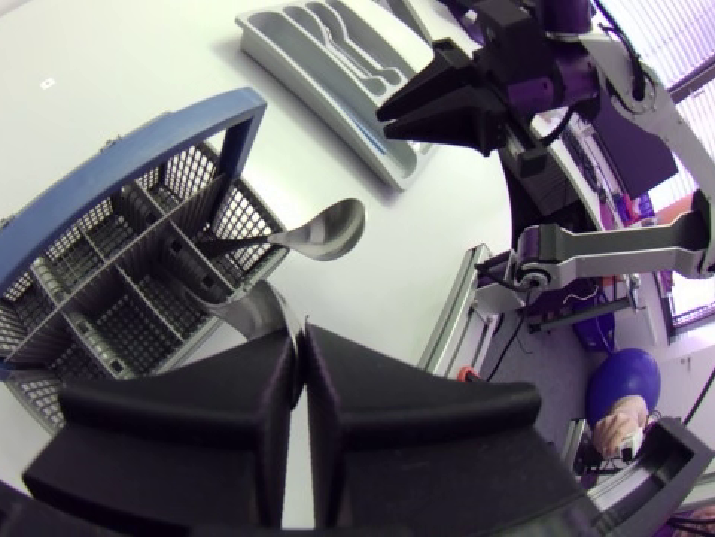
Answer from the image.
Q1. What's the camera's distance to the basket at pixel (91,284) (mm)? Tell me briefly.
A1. The basket at pixel (91,284) sits about 165 mm away.

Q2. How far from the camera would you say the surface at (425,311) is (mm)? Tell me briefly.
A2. 462 mm, roughly.

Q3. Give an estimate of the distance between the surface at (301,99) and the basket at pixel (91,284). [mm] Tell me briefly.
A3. I get 392 mm.

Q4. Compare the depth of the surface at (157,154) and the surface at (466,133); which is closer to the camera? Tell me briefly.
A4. Going with the surface at (157,154).

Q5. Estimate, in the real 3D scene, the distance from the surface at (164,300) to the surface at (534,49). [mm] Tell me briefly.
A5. Around 371 mm.

